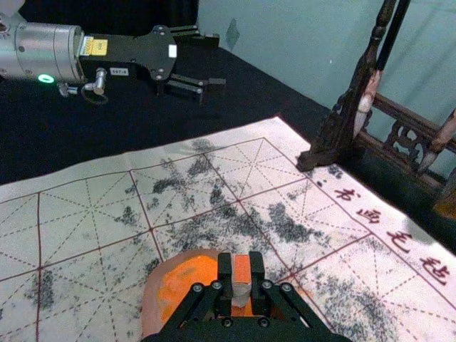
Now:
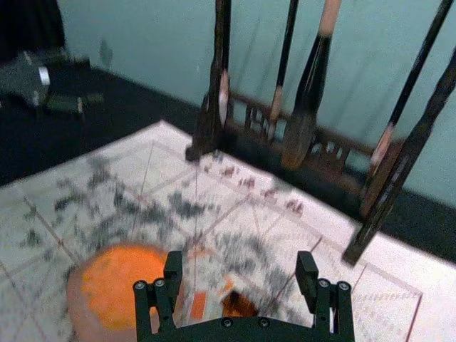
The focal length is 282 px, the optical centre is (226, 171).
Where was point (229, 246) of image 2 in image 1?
[334, 295]
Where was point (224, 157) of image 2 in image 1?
[344, 175]
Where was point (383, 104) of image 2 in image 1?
out of view
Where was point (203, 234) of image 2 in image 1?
[303, 269]
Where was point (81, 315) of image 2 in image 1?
[152, 325]
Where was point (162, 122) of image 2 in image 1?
[277, 117]
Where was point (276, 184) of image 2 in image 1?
[409, 229]
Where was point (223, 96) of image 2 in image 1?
[366, 102]
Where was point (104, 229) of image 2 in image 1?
[195, 226]
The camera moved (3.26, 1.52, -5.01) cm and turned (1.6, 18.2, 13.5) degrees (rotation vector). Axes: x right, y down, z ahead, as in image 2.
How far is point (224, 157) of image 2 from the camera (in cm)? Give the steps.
Same point in image 1: (344, 175)
Lens distortion: small
Without the rotation = (344, 175) rotated by (-1.6, -18.2, -13.5) degrees = (248, 167)
Disparity in x = 248 - 224 = 24 px
Pixels from centre = 248 - 226 = 22 px
Depth = (focal length * move right - pixels from centre * move ahead) / disparity = (282 * 3.26 - 22 * (-5.01)) / 24 = (919.32 - (-110.22)) / 24 = 1029.54 / 24 = 42.9 cm
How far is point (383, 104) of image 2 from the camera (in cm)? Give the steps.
Same point in image 1: out of view, so can't triangulate
Depth by eye: about 36.9 cm
